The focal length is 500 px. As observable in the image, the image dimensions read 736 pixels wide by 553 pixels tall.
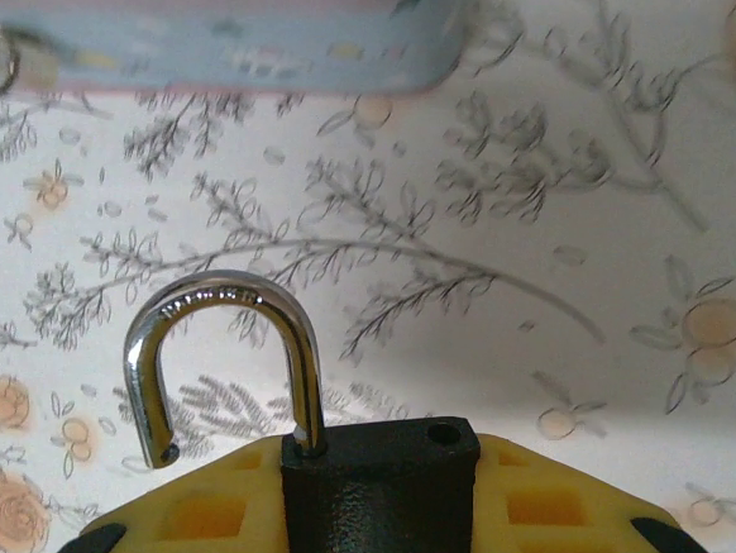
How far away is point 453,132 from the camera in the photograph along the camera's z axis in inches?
4.62

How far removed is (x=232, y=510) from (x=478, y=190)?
85 mm

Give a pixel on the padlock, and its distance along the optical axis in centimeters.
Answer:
(380, 487), 7.8 centimeters

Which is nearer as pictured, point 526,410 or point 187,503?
point 187,503

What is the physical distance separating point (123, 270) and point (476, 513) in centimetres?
11.7

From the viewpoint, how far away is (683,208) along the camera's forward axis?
0.109 meters

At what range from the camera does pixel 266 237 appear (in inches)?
5.12

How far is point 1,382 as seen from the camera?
0.505 ft

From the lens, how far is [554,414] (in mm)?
121

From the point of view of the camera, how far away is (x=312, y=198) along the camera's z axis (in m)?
0.126

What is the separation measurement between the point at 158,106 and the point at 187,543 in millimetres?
111

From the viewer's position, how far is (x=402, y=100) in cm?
11.9

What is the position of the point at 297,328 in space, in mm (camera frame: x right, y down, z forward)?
(-11, 8, 78)

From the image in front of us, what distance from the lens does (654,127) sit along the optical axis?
10.9cm

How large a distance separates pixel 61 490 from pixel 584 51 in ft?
0.633

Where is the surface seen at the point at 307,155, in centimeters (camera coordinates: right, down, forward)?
(-1.5, -3.1, 12.5)

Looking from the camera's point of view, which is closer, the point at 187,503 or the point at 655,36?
the point at 187,503
